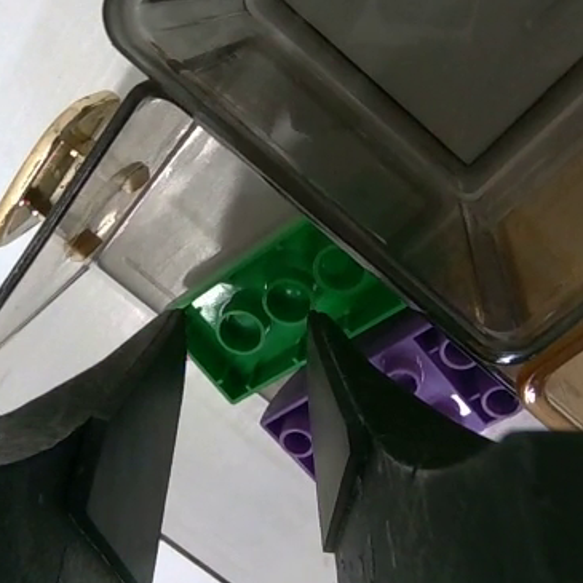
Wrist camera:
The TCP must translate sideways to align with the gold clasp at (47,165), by 36 mm to the left.
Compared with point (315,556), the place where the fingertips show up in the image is higher.
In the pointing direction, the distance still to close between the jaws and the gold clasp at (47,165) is 6 mm.
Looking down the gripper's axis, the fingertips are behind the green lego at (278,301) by 6 mm.
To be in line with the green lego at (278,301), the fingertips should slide 8 mm to the right.
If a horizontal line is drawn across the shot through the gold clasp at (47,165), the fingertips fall below it.
